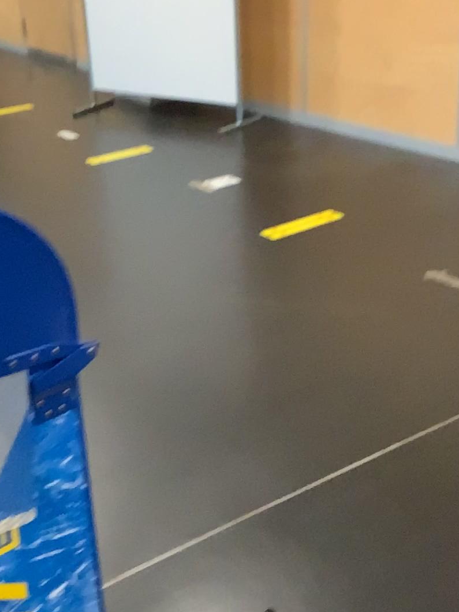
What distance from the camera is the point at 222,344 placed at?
9.96 feet

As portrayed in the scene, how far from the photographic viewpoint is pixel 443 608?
1.95 metres

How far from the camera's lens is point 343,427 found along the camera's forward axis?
2.58 meters

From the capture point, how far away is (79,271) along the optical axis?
3660 mm

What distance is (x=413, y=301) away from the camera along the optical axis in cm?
330

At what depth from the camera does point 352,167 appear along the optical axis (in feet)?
14.9

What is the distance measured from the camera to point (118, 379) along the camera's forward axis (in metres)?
2.83

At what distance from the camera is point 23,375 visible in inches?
44.3

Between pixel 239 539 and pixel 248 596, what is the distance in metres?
0.20

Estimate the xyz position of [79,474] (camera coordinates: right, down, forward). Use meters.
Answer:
(-0.20, 0.23, 1.24)

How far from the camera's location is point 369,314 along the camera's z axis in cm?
322

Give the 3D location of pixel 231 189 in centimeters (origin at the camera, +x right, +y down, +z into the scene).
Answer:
(1, -55, 436)

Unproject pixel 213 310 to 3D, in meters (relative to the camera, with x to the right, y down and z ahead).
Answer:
(-0.06, 0.01, 3.28)
